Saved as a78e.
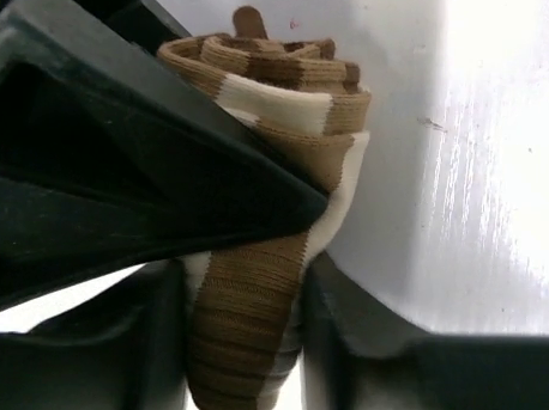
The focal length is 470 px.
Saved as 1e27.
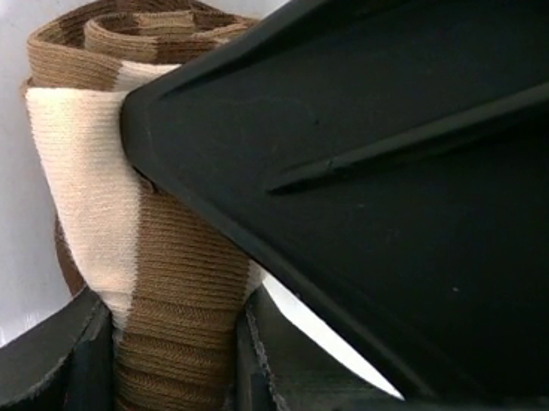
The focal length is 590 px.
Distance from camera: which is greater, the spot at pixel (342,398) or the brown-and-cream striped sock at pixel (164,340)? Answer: the brown-and-cream striped sock at pixel (164,340)
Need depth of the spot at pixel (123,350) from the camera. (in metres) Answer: 0.106 m
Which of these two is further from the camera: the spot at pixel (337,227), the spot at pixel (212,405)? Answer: the spot at pixel (212,405)
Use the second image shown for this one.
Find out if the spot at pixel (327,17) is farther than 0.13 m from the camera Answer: nope
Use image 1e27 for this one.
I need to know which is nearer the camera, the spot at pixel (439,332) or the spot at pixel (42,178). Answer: the spot at pixel (439,332)
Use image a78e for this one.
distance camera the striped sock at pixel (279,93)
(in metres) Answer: 0.098 m
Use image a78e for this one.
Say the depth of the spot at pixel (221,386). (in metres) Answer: 0.115 m
